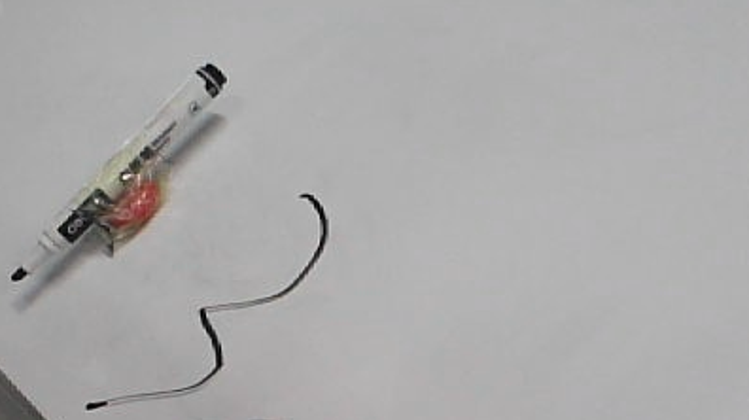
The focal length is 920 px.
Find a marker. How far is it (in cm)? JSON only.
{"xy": [188, 103], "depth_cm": 43.4}
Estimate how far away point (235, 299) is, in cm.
38.5
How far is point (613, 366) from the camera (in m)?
0.30
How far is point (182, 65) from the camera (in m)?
0.50
